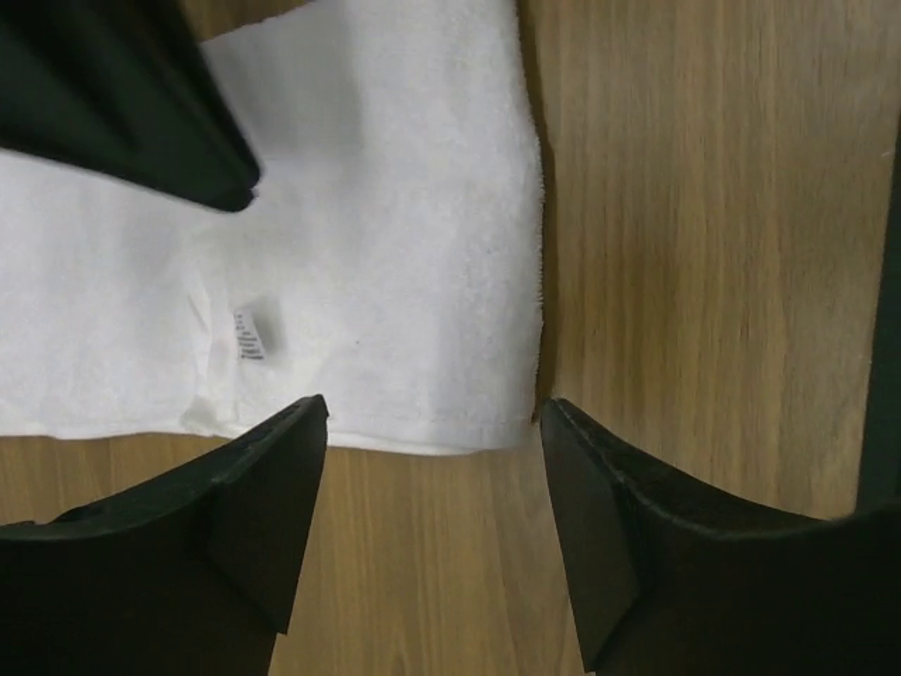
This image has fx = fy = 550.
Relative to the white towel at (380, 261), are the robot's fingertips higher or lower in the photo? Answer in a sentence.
The robot's fingertips are lower in the photo.
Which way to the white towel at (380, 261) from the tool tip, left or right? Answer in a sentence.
Measured against the claw, the white towel at (380, 261) lies left.
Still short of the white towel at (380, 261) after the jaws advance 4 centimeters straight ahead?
yes
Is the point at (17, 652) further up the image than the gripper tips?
No.
